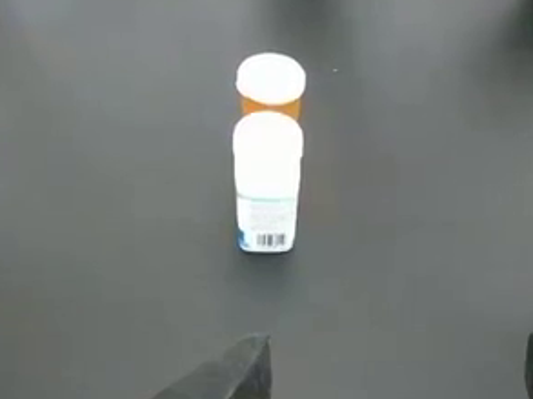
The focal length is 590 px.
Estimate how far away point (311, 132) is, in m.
0.47
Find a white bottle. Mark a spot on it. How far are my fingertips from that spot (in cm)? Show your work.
Where the fingertips would meet: pixel (398, 354), depth ≈ 10.9 cm
White bottle: pixel (268, 133), depth ≈ 33.6 cm
Forward = object depth − fingertip depth = 33.6 − 10.9 = 22.7 cm
Right of the fingertips ≈ -5.2 cm
Down from the fingertips ≈ -8.7 cm
Distance = √(forward² + right² + down²) = √(22.7² + (-5.2)² + (-8.7)²) = 24.9 cm
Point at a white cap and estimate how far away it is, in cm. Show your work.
Position in the image: (271, 75)
Opposite edges: (237, 79), (304, 79)
Size in pixels = 304 − 237 = 67 px
True size ≈ 4.5 cm
Depth = focal length × true size / size in pixels = 590 × 4.5 / 67 = 39.6 cm
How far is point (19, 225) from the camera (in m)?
0.38
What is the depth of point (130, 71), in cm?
48.0
